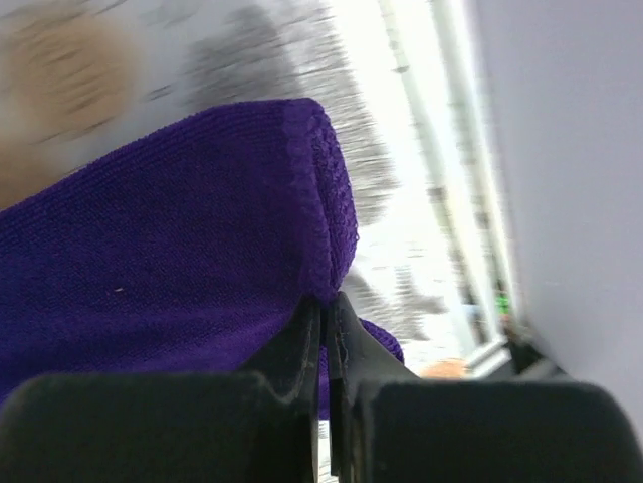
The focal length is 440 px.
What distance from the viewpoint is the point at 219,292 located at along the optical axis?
149mm

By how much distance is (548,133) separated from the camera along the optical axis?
177 millimetres

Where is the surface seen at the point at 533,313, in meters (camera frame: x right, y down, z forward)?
(0.136, 0.046, 0.275)

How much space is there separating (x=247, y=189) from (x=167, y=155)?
0.03 m

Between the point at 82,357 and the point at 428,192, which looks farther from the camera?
the point at 428,192

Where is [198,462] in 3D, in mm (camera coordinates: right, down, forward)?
(-9, 15, 30)

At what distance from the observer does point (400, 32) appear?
5.47 inches

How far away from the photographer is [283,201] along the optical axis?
13.6 centimetres

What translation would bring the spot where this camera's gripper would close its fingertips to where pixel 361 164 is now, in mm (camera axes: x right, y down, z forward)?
(13, -47, 9)

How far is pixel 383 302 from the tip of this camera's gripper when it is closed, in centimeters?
6.2

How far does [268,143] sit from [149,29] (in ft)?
0.14

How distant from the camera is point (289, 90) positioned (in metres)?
0.13

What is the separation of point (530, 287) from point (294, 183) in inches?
7.40

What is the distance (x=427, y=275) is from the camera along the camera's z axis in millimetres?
208

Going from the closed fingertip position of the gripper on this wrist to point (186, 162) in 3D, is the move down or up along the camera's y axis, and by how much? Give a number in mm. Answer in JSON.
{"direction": "up", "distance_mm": 42}

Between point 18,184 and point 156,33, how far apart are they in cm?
5.5

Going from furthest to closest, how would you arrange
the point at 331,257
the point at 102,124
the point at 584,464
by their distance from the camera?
the point at 331,257
the point at 102,124
the point at 584,464

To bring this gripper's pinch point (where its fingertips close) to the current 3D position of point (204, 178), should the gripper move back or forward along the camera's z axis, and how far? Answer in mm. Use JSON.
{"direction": "back", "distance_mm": 18}

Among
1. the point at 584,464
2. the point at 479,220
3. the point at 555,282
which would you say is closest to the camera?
the point at 584,464

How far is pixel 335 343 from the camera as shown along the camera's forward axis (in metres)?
0.10

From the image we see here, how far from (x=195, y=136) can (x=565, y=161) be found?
152 millimetres

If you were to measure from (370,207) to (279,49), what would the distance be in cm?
6.9

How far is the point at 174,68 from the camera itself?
118 mm

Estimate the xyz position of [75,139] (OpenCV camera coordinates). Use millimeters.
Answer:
(-67, -28, 118)

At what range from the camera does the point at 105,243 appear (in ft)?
0.43

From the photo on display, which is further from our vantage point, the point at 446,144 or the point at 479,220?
the point at 479,220

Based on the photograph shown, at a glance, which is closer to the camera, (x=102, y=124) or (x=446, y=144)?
(x=102, y=124)
